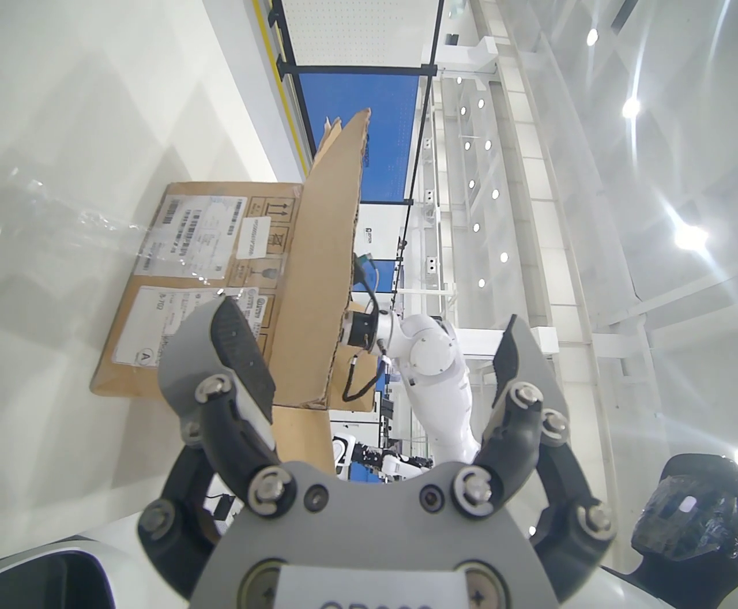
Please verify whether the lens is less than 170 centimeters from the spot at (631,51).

no

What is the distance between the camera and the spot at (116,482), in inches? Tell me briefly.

The range from the camera to the spot at (116,482) is 9.7 inches.

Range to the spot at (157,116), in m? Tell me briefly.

The range from the camera to the spot at (157,116) is 0.277 meters.

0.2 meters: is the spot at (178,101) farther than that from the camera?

yes

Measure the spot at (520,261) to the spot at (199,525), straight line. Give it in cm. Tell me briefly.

The straight-line distance between the spot at (520,261) and the spot at (199,525) is 610.7 centimeters.

